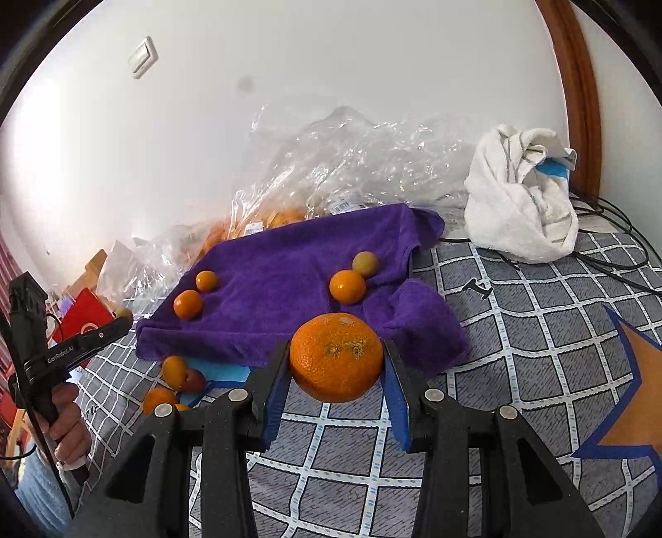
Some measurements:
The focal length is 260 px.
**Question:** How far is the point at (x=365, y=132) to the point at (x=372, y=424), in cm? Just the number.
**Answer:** 40.1

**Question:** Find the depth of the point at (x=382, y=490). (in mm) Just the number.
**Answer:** 104

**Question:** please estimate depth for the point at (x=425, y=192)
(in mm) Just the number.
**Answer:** 352

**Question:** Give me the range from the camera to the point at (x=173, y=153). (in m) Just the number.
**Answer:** 0.446

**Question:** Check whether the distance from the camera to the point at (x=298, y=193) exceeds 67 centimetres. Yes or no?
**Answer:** No

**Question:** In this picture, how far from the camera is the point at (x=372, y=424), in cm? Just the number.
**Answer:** 14.2

